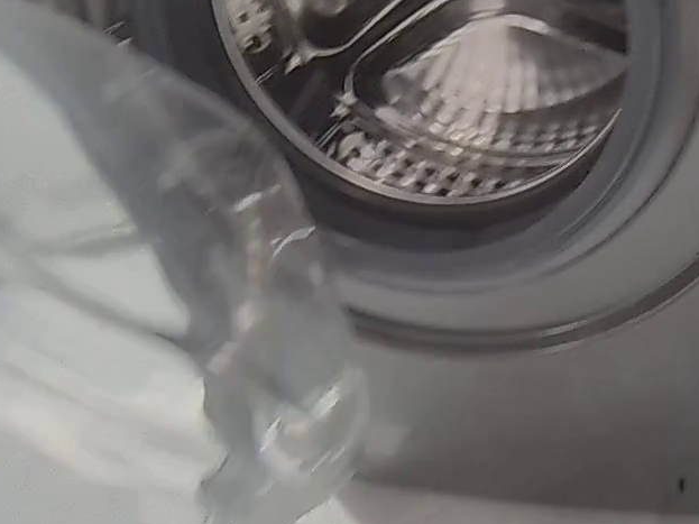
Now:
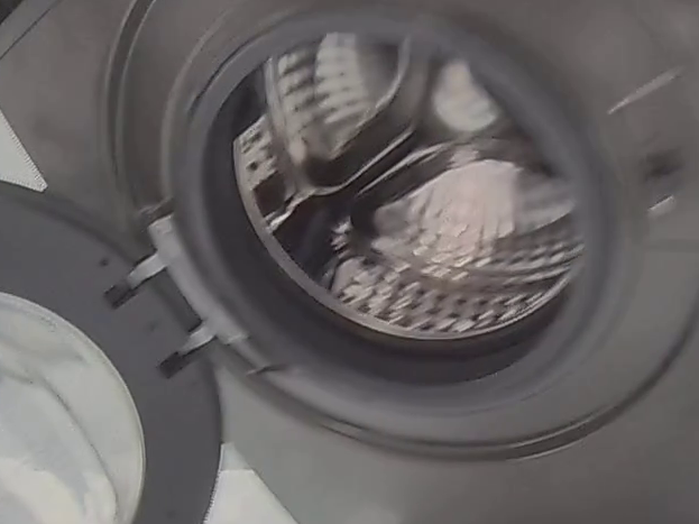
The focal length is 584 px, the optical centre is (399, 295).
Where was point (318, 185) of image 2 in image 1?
[317, 46]
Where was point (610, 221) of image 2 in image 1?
[673, 26]
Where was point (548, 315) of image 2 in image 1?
[591, 163]
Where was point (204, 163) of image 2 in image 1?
out of view
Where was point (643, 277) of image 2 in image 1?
out of view
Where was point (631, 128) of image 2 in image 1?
out of view
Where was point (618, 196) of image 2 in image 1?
out of view
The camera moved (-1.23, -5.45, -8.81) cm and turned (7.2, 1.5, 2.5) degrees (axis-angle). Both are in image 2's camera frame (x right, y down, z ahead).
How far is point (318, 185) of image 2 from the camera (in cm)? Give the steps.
Same point in image 1: (317, 46)
Lens distortion: too large to triangulate
Depth by eye ~ 74.8 cm
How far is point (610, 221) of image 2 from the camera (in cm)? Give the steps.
Same point in image 1: (673, 26)
Lens distortion: too large to triangulate
Depth by eye ~ 34.6 cm
